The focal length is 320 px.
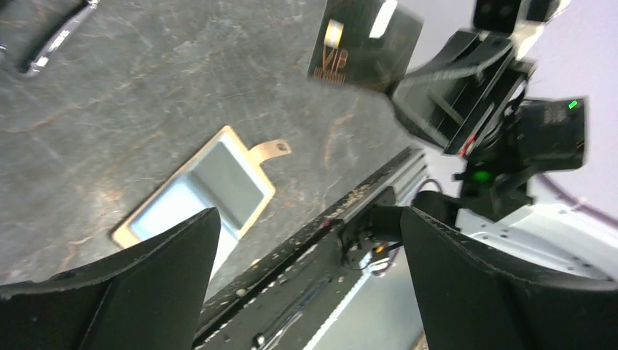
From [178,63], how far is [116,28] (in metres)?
0.057

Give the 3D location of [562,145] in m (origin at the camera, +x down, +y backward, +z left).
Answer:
(-0.028, -0.280, -0.222)

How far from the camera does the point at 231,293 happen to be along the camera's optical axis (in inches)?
13.77

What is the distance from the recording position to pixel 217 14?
345 mm

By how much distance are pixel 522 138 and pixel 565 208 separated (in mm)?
138

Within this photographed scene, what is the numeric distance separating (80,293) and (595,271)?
0.512 meters

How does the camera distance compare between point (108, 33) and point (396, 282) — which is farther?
point (396, 282)

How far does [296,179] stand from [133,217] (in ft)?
0.693

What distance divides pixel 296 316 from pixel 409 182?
1.372ft

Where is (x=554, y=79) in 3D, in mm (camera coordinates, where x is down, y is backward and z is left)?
(-180, -580, -445)

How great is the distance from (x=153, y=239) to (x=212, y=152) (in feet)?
0.788

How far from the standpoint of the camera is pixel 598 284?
6.2 cm

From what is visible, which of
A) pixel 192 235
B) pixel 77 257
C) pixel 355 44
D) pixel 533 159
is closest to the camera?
pixel 192 235

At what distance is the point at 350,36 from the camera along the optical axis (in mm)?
173

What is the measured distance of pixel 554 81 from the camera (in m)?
0.581

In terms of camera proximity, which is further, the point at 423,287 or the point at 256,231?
the point at 256,231

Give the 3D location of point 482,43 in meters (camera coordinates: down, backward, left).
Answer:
(-0.108, -0.255, -0.137)

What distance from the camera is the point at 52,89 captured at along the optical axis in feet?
0.765

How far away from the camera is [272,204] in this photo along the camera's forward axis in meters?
0.397

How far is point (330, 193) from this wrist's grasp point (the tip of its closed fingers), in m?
0.343

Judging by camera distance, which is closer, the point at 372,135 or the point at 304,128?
the point at 304,128

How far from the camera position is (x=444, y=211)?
1.549ft

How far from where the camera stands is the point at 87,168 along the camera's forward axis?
0.248 metres

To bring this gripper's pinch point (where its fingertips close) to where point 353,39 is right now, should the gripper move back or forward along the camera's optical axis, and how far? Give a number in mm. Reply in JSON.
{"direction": "forward", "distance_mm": 26}

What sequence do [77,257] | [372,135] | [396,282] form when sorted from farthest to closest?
[396,282]
[372,135]
[77,257]

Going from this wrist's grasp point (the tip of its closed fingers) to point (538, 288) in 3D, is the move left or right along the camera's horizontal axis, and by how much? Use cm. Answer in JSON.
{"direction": "right", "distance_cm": 4.5}

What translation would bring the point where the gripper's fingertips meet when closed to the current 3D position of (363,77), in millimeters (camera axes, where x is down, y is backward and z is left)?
(-78, -42, -32)
